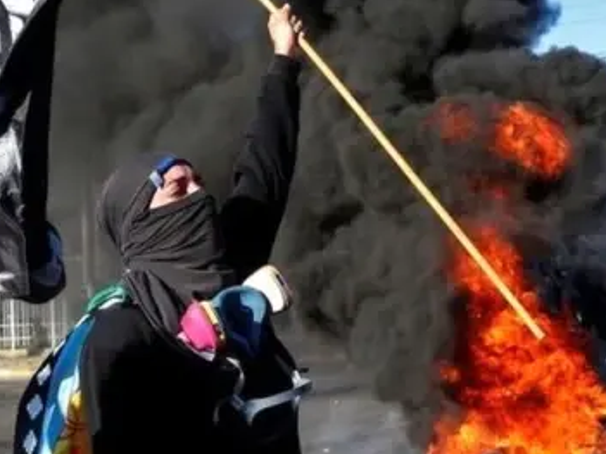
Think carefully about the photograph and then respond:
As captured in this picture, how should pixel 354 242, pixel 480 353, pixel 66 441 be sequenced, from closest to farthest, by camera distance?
pixel 66 441 → pixel 480 353 → pixel 354 242

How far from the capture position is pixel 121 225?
2746mm

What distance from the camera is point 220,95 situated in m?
9.97

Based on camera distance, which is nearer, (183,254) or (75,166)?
(183,254)

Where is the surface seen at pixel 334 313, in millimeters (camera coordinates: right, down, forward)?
(222, 615, 9027)

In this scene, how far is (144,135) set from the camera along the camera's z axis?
10.5 meters

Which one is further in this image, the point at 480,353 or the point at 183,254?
the point at 480,353

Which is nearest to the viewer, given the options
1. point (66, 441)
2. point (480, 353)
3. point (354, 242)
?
point (66, 441)

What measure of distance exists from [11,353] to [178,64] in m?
15.3

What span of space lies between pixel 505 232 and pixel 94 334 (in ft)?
17.1

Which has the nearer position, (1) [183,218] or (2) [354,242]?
(1) [183,218]

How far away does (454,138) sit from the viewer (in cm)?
794

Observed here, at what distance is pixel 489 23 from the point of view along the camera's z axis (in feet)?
29.1

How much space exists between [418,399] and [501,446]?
0.87 metres

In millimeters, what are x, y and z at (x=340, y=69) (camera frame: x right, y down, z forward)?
(273, -1128, 9088)

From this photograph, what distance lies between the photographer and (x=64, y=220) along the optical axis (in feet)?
33.1

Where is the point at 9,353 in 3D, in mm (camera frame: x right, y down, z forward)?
(-5595, 2406, 24534)

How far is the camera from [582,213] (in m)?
8.13

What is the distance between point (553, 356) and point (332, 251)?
260 centimetres

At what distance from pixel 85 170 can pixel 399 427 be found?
3245 millimetres

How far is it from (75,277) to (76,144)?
1113mm

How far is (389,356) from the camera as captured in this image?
795 cm

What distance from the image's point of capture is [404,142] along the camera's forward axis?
26.9 ft
